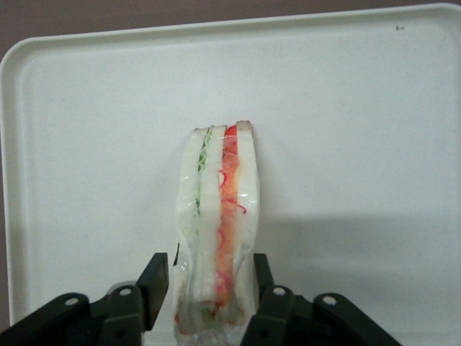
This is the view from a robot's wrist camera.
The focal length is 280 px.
In the wrist cam view, is the tray @ x=360, y=108 up or down from where the gripper points, and by how much in cm?
Answer: Up by 9.5 centimetres
From the wrist camera view, how far is the wrapped sandwich @ x=217, y=224 from the fingertips in cm?
Answer: ~2.9 centimetres
Is the tray @ x=360, y=108 beyond where the jaws end up after a 10 centimetres advance along their pointing direction? Return a boolean.
Answer: False
